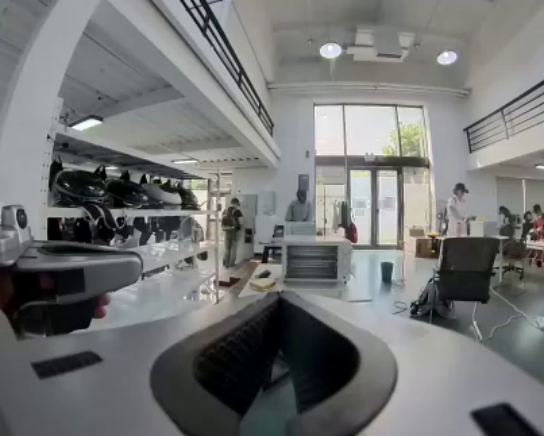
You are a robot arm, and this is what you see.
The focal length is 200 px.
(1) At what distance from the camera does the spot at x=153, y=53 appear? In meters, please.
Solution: About 1.221 meters from the camera.
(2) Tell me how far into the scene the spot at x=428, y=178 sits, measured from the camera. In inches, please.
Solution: It's roughly 195.3 inches from the lens.
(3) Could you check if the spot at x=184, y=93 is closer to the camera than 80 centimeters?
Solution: No.
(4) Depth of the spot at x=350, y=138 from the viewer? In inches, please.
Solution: Maybe 217.4 inches.
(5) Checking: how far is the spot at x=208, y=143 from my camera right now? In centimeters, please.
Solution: Around 414.1 centimeters.
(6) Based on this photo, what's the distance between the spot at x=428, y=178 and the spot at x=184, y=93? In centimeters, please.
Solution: About 638.7 centimeters.
